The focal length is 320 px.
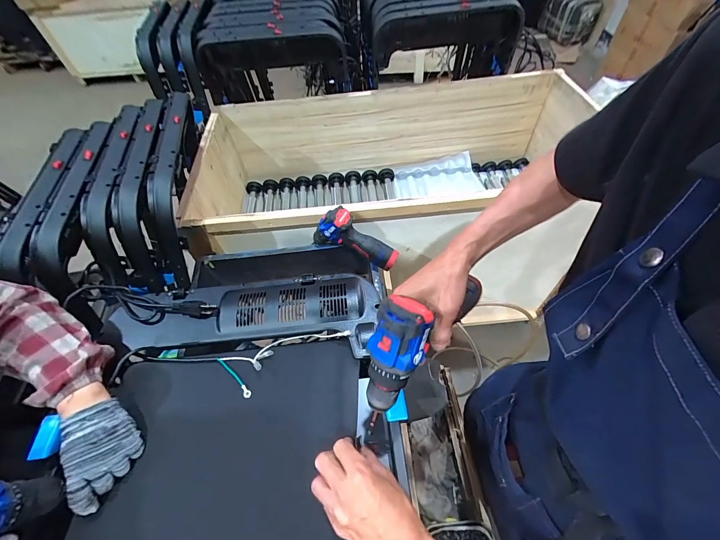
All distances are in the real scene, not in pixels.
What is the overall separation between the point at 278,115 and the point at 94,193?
731 mm

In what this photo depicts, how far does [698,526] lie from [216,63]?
1.373m

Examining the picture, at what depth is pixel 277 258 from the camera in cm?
85.0

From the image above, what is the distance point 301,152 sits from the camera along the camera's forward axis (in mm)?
1322

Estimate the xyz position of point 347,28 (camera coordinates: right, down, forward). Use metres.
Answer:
(-0.048, -0.923, 1.222)

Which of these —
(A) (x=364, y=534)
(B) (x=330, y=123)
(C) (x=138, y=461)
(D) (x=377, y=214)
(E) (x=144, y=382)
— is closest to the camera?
(A) (x=364, y=534)

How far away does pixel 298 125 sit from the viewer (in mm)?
1221

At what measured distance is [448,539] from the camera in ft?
1.952

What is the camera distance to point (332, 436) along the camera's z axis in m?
0.505

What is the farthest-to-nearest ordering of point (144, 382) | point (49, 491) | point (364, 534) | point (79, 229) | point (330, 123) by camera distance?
point (330, 123) > point (79, 229) > point (144, 382) > point (49, 491) > point (364, 534)

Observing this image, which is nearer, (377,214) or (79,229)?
(79,229)

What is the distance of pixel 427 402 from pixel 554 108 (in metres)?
1.274

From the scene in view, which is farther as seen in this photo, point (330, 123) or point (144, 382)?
point (330, 123)

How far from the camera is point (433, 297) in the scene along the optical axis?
1.240ft

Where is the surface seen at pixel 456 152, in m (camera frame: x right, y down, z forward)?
(0.422, -0.515, 1.401)

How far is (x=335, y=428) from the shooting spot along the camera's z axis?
510 mm

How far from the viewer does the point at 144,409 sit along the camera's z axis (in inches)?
19.05

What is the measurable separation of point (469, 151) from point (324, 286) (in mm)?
1141

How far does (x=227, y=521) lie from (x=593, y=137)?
647 mm

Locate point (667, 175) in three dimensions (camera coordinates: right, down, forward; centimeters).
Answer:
(21.5, -6.6, 22.4)

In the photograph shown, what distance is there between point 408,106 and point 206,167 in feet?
2.491

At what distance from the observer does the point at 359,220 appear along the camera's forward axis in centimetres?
82.0

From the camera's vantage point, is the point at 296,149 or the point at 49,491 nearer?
the point at 49,491
